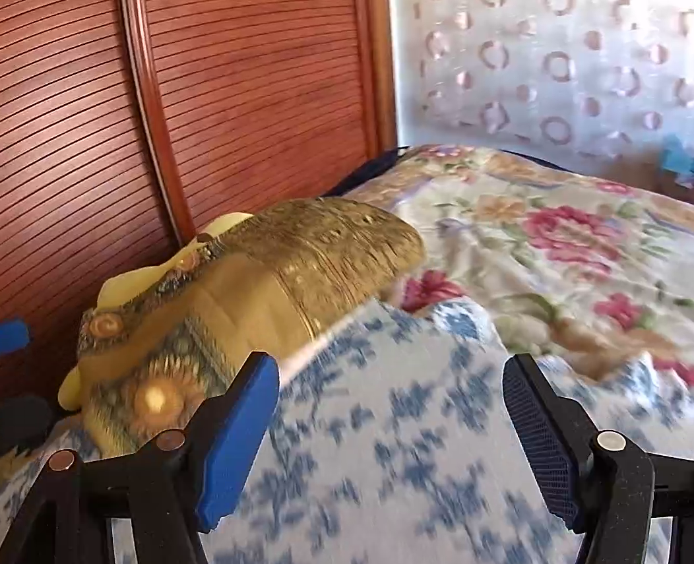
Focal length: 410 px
The distance between the lens and the point at (554, 299) is 644 millimetres.
The distance between the lens and the point at (401, 536) is 217 millimetres.
The distance between the lens and the point at (625, 477) is 58 millimetres.
